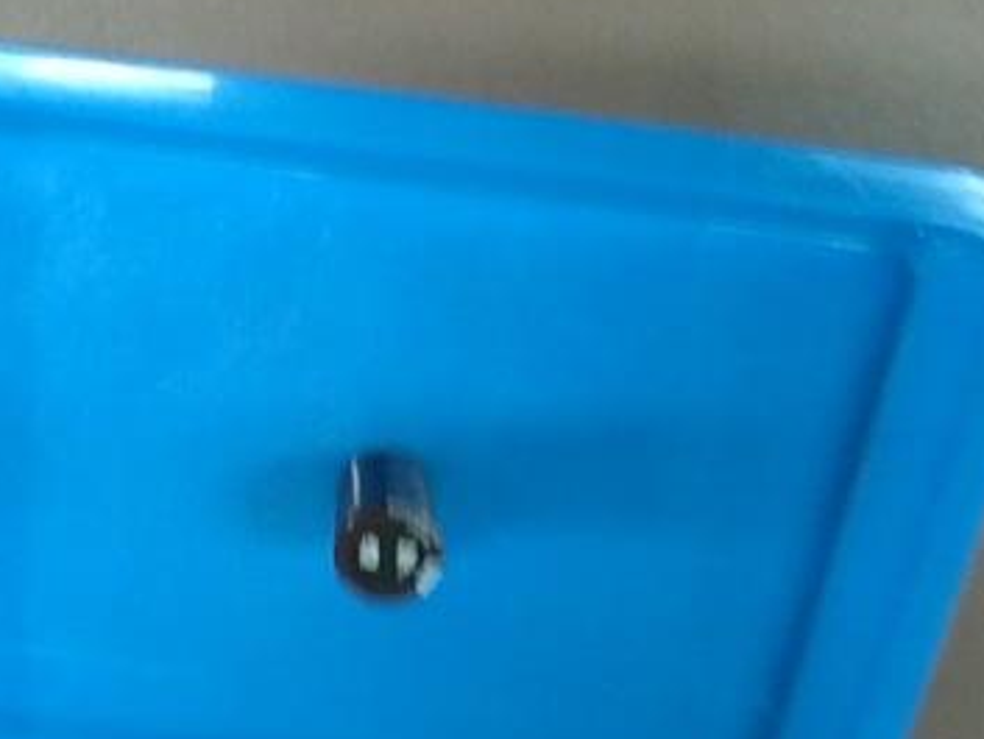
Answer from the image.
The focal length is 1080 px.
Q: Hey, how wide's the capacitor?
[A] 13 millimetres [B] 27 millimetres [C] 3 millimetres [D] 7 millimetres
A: [B]
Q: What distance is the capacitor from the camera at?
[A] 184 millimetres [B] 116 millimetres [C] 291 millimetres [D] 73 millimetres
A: [C]
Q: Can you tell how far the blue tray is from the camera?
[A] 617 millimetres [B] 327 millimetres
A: [B]
